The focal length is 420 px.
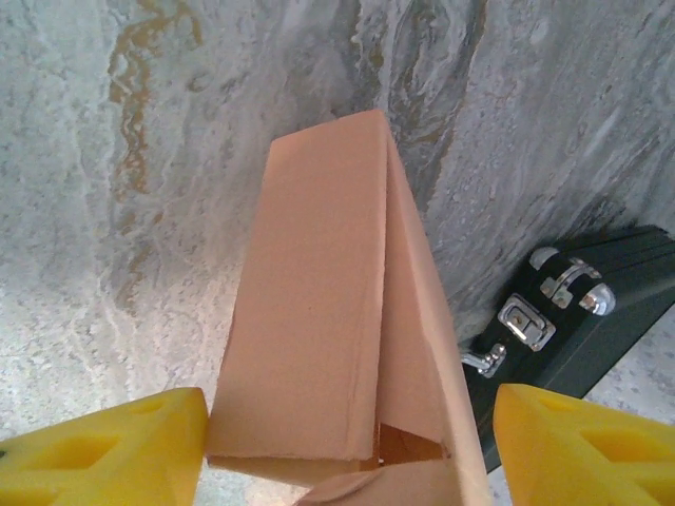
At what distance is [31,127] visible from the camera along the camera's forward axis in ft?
0.35

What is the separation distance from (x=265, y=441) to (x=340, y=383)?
0.02m

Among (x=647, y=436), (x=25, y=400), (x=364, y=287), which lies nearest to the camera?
(x=647, y=436)

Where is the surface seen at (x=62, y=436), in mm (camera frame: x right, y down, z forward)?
(-47, 31, 69)

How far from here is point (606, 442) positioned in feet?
0.23

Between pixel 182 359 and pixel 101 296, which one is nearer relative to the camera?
pixel 101 296

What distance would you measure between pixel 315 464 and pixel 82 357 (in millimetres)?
124

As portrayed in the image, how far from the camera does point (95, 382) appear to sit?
0.17 meters

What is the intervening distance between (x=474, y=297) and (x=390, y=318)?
23.8 centimetres

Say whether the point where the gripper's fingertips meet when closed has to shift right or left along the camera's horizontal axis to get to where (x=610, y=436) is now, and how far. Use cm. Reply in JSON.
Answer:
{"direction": "right", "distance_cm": 4.4}

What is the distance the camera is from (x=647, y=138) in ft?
0.98

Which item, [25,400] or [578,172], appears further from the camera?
[578,172]

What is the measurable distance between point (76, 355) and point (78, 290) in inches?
1.30

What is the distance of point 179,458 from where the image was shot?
0.08m

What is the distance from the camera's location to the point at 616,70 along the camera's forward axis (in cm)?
22.5

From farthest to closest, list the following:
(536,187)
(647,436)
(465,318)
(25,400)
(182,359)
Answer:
1. (465,318)
2. (536,187)
3. (182,359)
4. (25,400)
5. (647,436)

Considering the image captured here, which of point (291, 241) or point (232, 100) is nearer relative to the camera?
point (291, 241)

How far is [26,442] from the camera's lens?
0.07 meters

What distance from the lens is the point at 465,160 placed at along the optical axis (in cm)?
20.6

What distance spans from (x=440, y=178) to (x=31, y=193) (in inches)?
6.45

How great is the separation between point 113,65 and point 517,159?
7.82 inches

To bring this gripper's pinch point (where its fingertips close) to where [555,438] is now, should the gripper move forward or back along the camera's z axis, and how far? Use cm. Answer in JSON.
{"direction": "back", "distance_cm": 2.6}

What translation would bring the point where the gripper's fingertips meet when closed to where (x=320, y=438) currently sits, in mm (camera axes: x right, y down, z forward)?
(-6, 0, -14)

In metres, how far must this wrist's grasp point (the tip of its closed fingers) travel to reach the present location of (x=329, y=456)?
0.02

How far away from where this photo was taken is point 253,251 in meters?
0.11

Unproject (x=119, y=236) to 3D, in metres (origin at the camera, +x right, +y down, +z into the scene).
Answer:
(-0.074, -0.006, 0.137)

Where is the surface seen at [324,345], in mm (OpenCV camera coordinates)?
(-4, 19, 88)
